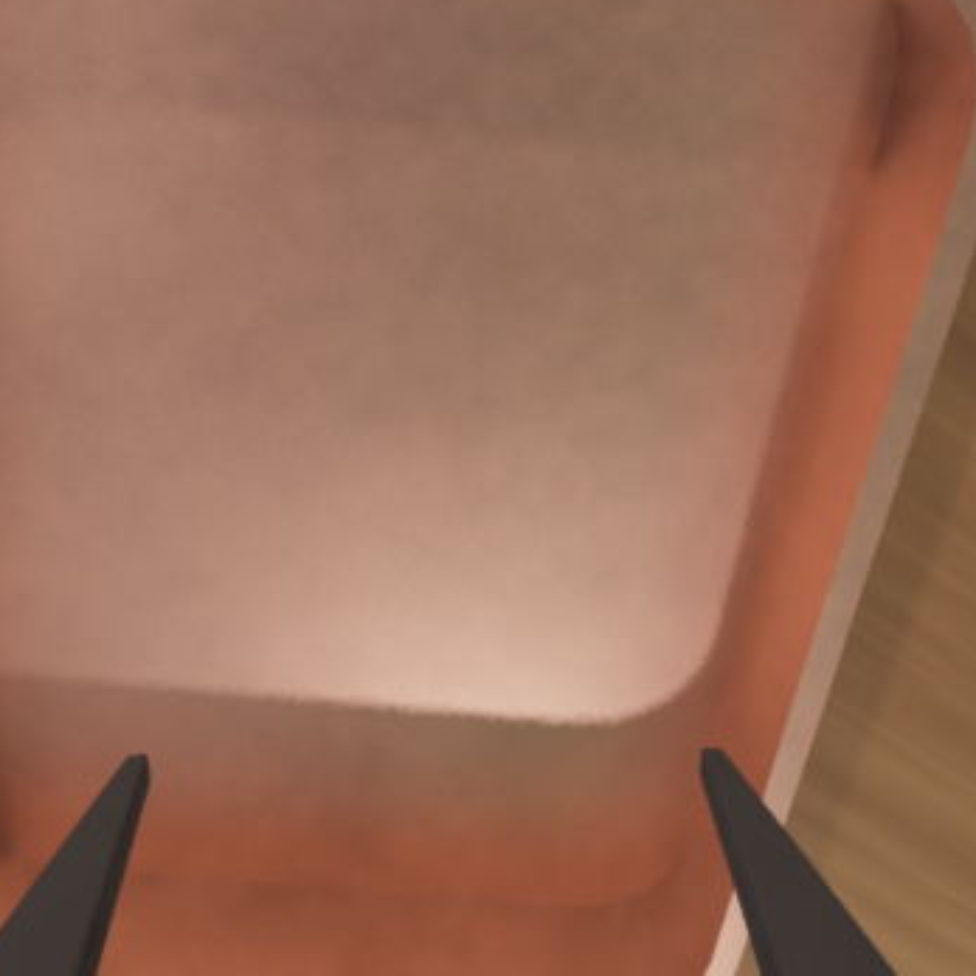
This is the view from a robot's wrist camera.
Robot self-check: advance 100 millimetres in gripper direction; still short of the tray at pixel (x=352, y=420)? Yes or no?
No.
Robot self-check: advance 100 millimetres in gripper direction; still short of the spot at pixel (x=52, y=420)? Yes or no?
No.
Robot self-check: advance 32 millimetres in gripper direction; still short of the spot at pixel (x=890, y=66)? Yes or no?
Yes.
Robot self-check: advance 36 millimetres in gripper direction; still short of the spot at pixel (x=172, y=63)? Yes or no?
Yes.
